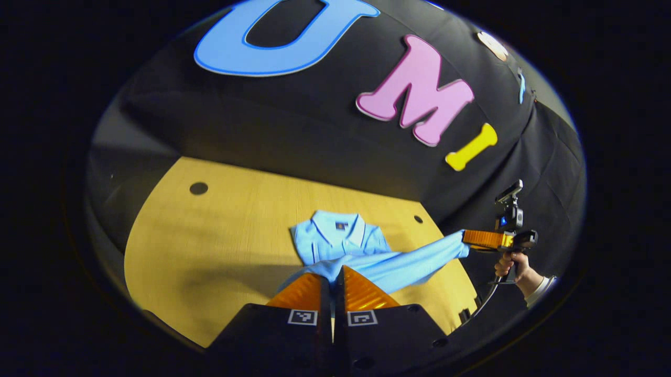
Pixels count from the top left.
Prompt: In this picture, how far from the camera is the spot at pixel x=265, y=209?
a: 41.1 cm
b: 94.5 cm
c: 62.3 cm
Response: a

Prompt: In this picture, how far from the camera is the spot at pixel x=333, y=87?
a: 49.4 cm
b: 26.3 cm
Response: b

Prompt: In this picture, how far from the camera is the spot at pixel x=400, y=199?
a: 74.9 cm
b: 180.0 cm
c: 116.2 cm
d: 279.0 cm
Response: a

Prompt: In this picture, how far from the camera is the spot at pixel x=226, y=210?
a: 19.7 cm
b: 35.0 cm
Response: b

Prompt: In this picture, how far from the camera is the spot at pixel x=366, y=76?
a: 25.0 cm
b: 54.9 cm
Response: a

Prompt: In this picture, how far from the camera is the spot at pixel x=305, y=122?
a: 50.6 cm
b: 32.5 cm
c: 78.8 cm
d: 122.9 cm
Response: b

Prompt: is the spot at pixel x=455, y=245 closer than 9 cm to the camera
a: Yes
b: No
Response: b

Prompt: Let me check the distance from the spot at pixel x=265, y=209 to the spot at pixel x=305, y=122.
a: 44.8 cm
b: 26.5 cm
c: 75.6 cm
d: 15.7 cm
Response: b

